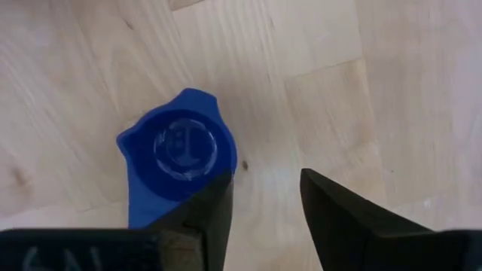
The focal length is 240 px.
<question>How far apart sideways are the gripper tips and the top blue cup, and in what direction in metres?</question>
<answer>left 0.046 m</answer>
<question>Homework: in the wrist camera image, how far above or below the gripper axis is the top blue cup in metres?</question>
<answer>up 0.003 m</answer>
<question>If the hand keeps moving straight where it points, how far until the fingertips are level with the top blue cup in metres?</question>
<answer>0.029 m</answer>
